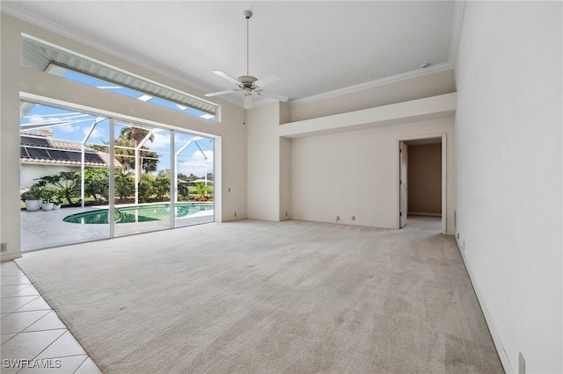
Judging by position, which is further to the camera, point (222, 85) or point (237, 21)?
point (222, 85)

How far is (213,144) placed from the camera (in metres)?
7.09

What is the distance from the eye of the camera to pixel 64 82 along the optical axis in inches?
161

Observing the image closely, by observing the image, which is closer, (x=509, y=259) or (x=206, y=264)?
(x=509, y=259)

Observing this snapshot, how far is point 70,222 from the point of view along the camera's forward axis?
514 cm

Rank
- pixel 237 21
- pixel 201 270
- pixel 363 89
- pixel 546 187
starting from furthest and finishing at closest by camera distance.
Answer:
pixel 363 89 → pixel 237 21 → pixel 201 270 → pixel 546 187

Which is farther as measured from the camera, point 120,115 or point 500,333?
point 120,115

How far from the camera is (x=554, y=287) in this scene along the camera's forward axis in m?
0.92

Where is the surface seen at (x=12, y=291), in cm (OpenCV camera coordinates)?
(-280, 110, 255)

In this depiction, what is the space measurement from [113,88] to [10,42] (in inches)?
55.1

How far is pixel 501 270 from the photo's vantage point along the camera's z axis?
5.26 ft

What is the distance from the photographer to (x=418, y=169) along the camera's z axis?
8531mm

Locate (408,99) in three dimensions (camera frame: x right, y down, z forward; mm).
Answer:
(2930, -2018, 5633)

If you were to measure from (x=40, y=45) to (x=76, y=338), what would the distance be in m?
4.69

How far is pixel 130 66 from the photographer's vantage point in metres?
4.92

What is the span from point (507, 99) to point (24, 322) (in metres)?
3.90

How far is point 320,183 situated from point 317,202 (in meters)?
0.57

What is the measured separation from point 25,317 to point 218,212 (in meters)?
5.02

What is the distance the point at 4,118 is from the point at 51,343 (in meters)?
3.61

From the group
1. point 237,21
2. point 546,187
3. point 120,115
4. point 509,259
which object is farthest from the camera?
point 120,115

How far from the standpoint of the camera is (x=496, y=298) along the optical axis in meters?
1.72

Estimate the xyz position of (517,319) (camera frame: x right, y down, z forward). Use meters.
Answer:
(1.26, 0.70, 1.30)

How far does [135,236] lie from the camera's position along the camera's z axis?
202 inches
